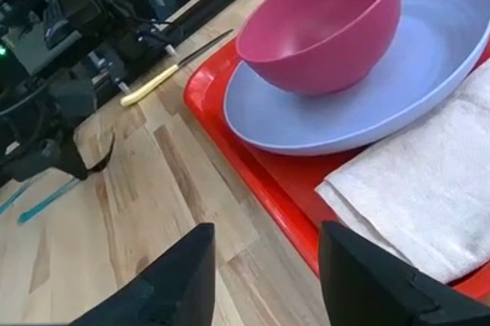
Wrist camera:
With depth held fixed, what translation aligns the gripper with the pink bowl seen at column 336, row 18, in millimeters?
right: 99; up: 55
Would moving the gripper 100 mm in its pointing direction leave it still before the napkin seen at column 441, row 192?
yep
Does the end effector need a leftward or rightward shift to align with the napkin?
right
What's the approach distance from the fingertips to the lavender plate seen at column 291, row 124, in millimeters? Just the number.
282
Is the lavender plate to your left, gripper-wise?
nope
